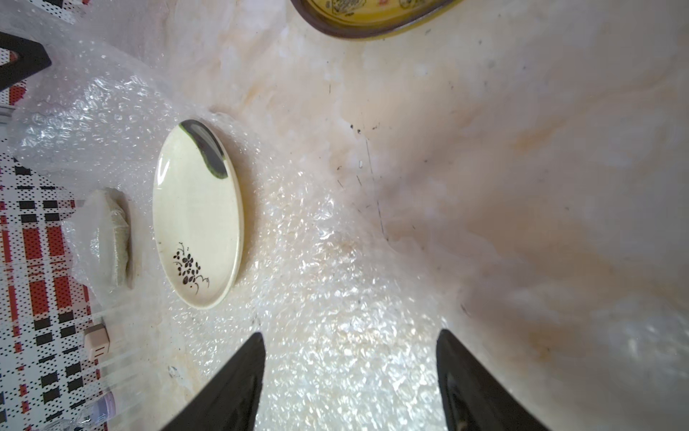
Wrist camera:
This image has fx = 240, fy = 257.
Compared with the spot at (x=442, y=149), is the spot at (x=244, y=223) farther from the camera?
Yes
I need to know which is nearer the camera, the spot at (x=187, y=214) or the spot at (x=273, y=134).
The spot at (x=273, y=134)
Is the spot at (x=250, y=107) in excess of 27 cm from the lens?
No
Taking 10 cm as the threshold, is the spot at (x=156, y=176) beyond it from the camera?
Yes
